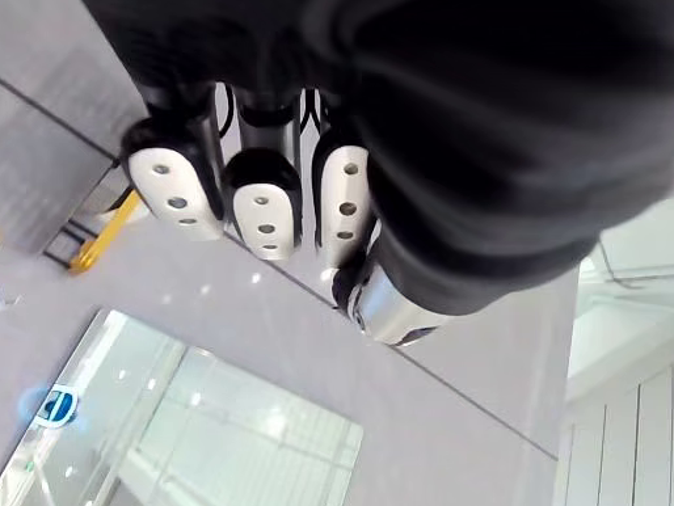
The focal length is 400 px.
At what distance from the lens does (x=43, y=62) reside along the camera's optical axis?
0.533m

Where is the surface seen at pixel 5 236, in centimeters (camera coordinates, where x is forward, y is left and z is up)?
(47.8, 40.7, 2.0)

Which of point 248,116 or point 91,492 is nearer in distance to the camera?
point 248,116

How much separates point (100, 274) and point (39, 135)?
19.5 centimetres

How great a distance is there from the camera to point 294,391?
28.06 inches

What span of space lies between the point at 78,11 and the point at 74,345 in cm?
47.1

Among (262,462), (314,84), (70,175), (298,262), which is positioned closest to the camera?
(314,84)

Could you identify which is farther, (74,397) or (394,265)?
(74,397)

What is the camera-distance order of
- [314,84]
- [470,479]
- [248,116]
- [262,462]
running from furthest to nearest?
[470,479] > [262,462] > [248,116] > [314,84]

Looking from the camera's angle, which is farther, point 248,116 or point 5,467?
point 5,467

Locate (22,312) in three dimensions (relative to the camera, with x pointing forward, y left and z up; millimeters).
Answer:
(478, 390, -74)

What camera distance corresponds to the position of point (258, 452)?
0.640 meters

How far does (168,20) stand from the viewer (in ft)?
0.206

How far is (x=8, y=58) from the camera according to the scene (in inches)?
19.95

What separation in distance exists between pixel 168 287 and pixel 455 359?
664 mm

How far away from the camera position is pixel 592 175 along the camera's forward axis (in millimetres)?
56

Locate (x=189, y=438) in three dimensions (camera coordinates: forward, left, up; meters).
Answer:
(0.576, 0.224, -0.281)

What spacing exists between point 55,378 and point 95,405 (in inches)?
2.40

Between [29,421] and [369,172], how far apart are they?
1.936 feet

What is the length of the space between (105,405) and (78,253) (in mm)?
209

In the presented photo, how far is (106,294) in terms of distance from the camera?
1.776ft

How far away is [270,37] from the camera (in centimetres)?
6.6

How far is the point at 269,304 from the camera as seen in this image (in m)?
0.701
